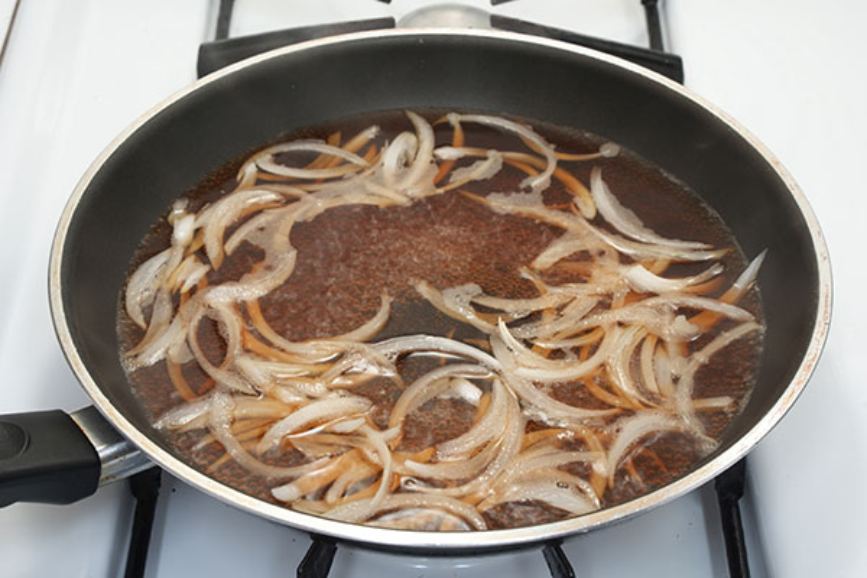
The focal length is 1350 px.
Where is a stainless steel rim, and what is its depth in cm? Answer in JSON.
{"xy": [448, 538], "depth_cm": 47.2}
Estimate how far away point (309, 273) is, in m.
0.61
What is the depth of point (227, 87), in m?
0.65
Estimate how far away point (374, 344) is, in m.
0.58
